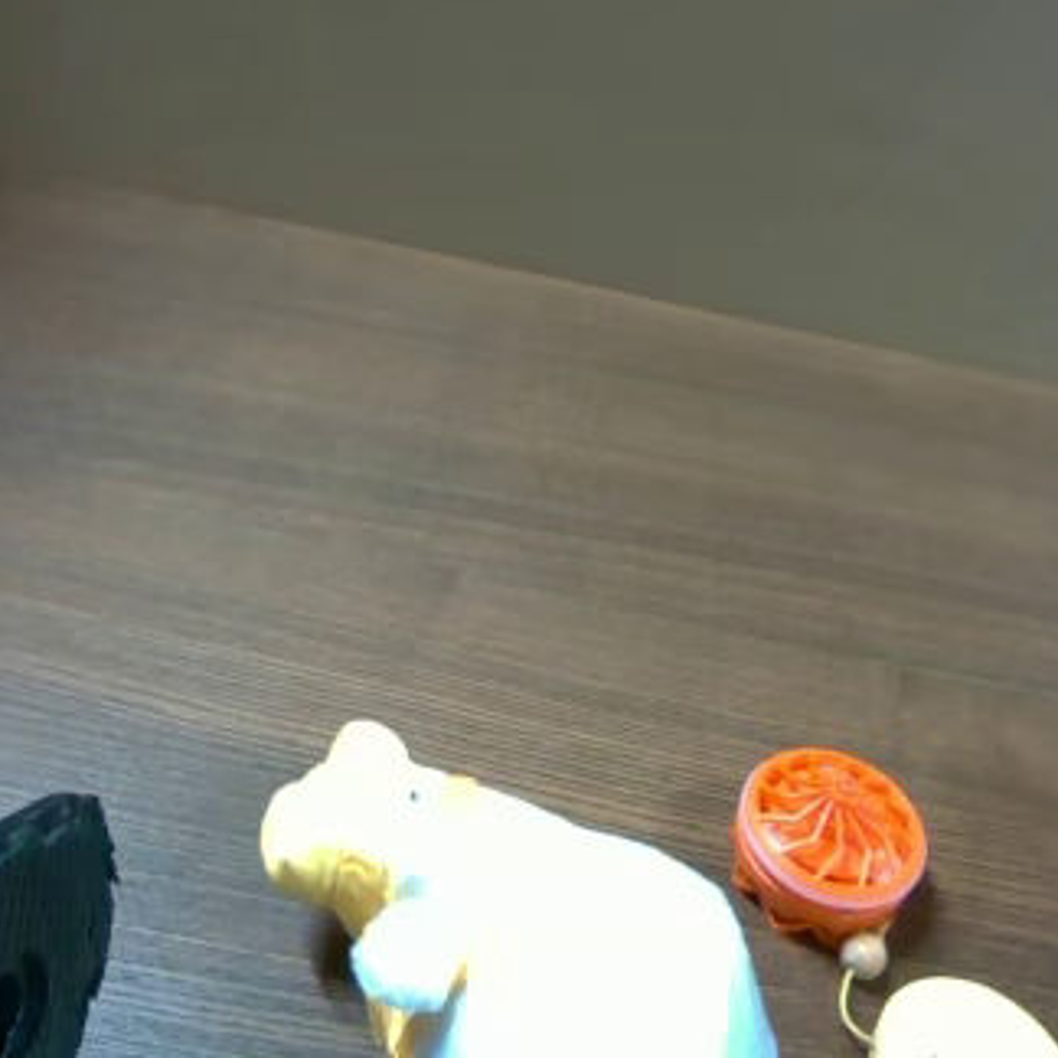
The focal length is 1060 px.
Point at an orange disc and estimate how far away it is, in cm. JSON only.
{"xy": [831, 840], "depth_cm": 28.4}
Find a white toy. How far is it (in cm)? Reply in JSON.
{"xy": [546, 942], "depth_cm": 19.6}
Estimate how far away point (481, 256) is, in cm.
63.0
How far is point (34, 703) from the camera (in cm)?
30.8
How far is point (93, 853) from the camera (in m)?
0.092
